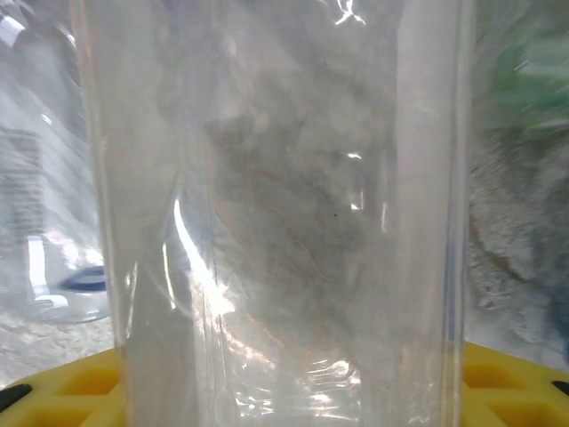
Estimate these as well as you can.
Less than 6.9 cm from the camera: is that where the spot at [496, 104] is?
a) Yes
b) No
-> b
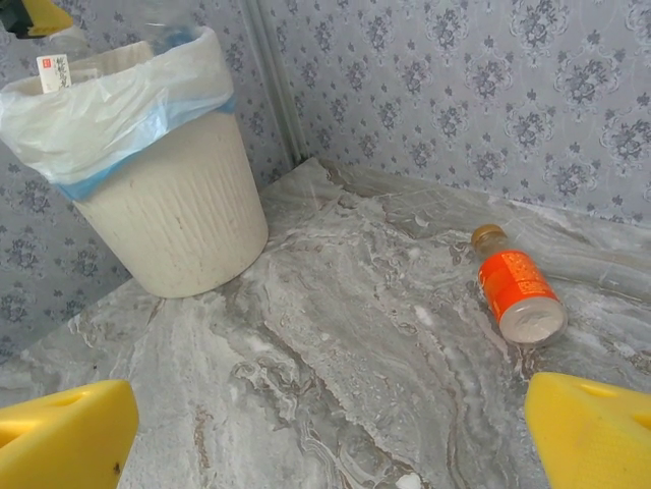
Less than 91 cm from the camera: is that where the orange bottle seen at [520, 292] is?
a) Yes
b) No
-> a
